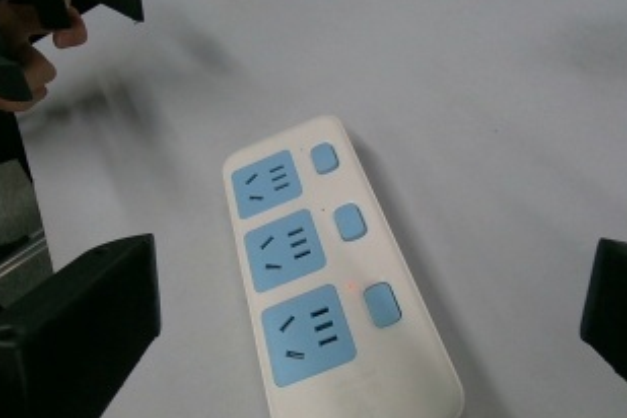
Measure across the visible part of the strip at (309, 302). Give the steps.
Real span ≈ 7.1 cm
Edges: (251, 314), (414, 282)
Span in the image = √((414 - 251)² + (314 - 282)²) = 166 px
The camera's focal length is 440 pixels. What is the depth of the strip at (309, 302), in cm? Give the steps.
Depth = focal length × real span / span in the image = 440 × 7.1 / 166 = 18.8 cm
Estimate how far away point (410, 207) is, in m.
0.23
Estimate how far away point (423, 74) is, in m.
0.28
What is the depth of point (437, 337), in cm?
16.4
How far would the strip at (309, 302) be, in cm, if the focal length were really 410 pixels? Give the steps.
Depth = focal length × real span / span in the image = 410 × 7.1 / 166 = 17.5 cm
